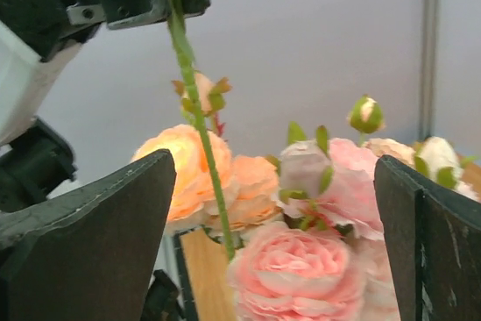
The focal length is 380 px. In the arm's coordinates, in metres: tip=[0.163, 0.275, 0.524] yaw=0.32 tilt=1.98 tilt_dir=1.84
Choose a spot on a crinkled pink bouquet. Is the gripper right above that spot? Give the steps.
Crinkled pink bouquet: pixel (308, 271)
Where the gripper would land: (298, 299)
Offset right in the image ≈ 0.007 m
Offset up in the image ≈ 0.012 m
Image right, in the arm's axes = (cos(yaw), sin(yaw)) = (cos(0.32), sin(0.32)) = (0.949, 0.315)
Image up, in the arm's axes = (-sin(yaw), cos(yaw)) = (-0.315, 0.949)
Move = offset right * image right + offset up * image up = 0.007 * (0.949, 0.315) + 0.012 * (-0.315, 0.949) = (0.003, 0.014) m
Target = tip + move = (0.163, 0.275) + (0.003, 0.014) = (0.166, 0.289) m
Distance to move = sqrt(0.003^2 + 0.014^2) = 0.014 m
Lined up (within 0.02 m)? 0.014 < 0.02, so yes
